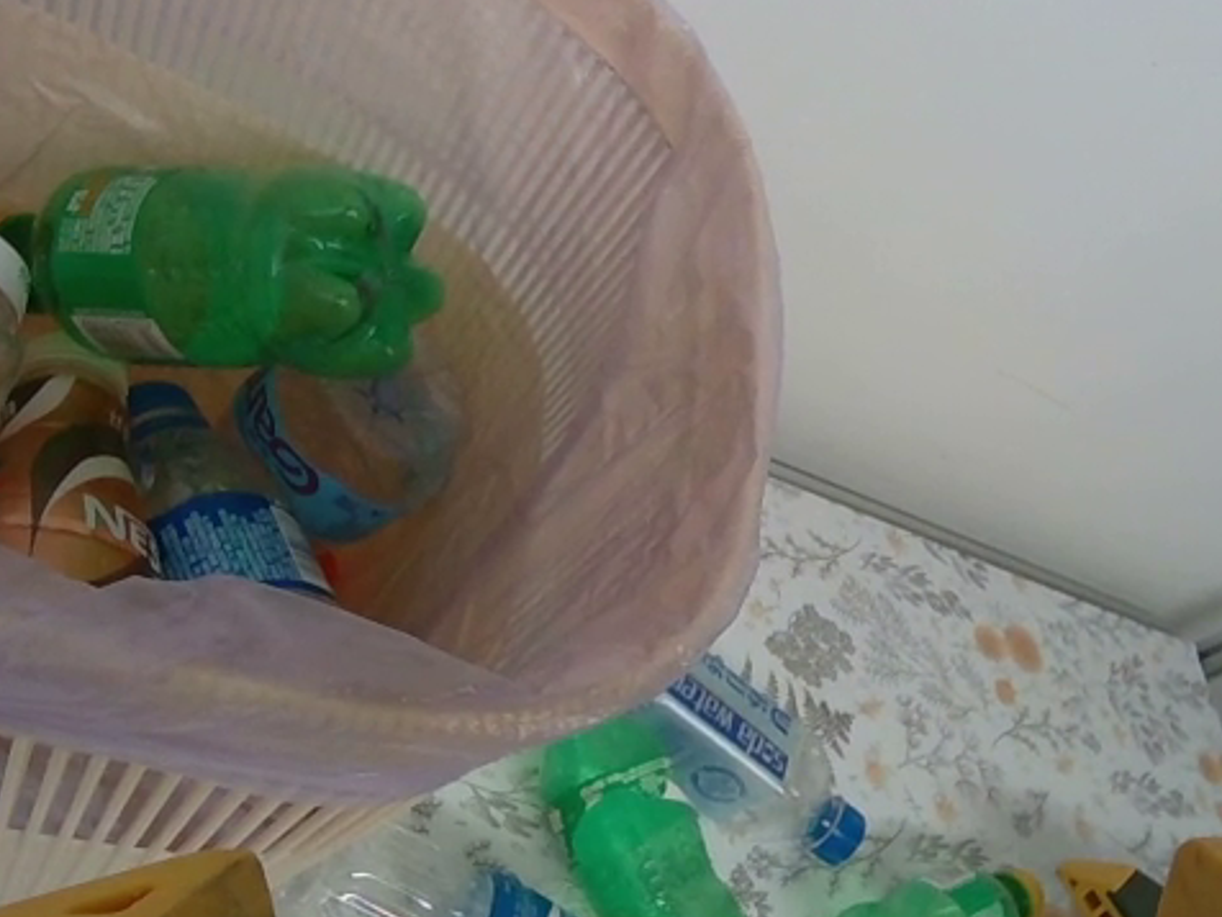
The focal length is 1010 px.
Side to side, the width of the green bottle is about 57 mm.
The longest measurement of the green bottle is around 119 mm.
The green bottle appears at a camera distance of 281 mm.
